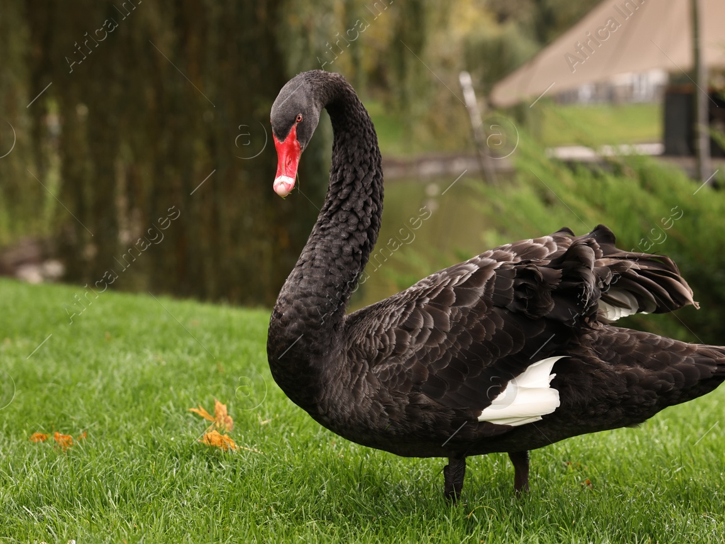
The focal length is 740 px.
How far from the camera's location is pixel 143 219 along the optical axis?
7.39 m

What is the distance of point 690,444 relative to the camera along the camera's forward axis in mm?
3050

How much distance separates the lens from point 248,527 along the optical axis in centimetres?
218

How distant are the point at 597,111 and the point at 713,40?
26219 millimetres

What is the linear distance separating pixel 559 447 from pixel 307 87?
185cm

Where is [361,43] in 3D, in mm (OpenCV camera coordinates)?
(-4, -2038, 6521)

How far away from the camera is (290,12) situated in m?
6.14

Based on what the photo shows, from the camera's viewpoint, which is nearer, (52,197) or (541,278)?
(541,278)

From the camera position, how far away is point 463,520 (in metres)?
2.25

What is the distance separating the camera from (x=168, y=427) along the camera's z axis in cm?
302

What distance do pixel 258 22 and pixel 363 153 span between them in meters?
4.71

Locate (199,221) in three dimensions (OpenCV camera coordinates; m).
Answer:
(-1.57, -0.49, 7.12)

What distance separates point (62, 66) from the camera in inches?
293

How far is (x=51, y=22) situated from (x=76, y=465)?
20.4ft

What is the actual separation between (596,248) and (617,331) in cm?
27

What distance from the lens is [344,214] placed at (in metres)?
2.38

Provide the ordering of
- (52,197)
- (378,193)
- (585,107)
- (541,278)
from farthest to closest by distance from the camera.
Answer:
(585,107) → (52,197) → (378,193) → (541,278)

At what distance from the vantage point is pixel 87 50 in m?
7.16

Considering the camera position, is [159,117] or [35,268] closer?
[159,117]

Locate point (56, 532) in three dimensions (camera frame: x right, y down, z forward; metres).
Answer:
(-0.88, 0.75, 2.13)

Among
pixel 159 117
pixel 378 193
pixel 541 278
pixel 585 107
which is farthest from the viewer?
pixel 585 107

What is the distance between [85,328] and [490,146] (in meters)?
9.96

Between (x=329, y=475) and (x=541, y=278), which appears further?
(x=329, y=475)
